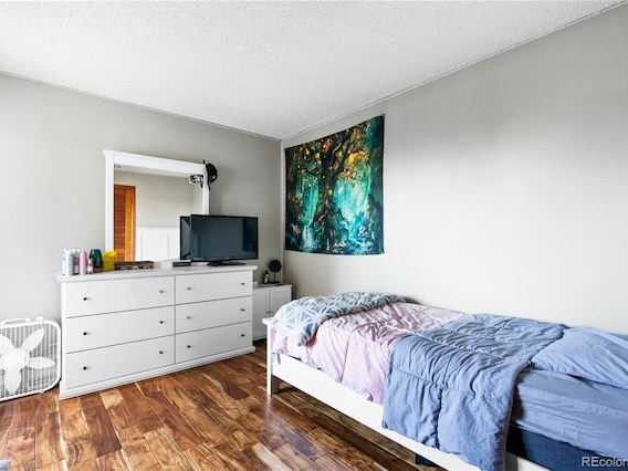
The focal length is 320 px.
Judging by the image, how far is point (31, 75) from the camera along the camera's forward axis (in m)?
2.43

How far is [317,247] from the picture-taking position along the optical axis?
364 centimetres

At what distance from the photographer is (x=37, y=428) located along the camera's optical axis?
1906mm

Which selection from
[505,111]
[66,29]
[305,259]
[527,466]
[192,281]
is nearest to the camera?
[527,466]

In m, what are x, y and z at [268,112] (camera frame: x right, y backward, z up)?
(-0.49, -3.30, 1.29)

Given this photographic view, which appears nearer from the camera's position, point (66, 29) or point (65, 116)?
point (66, 29)

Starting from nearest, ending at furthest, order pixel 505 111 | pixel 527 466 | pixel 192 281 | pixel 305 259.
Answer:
pixel 527 466, pixel 505 111, pixel 192 281, pixel 305 259

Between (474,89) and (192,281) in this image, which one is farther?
(192,281)

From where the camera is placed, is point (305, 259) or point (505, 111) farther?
point (305, 259)

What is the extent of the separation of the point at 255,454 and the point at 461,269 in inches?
74.6

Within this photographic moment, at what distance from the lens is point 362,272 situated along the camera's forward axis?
321 centimetres

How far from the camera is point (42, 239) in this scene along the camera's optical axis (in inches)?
99.7

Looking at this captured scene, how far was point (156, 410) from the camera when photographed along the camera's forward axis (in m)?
2.15

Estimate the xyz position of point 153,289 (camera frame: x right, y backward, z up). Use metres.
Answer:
(-1.39, -2.66, -0.46)

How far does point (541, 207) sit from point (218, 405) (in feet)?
8.43

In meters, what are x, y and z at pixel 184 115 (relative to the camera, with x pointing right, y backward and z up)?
(-1.39, -3.31, 1.28)

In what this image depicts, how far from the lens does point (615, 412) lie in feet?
3.70

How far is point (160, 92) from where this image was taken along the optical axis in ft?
9.09

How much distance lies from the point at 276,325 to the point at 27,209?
2235 mm

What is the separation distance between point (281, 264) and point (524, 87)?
301 cm

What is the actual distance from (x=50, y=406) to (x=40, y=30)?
2517 mm

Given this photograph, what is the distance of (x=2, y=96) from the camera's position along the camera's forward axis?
93.3 inches

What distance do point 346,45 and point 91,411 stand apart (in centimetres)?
305
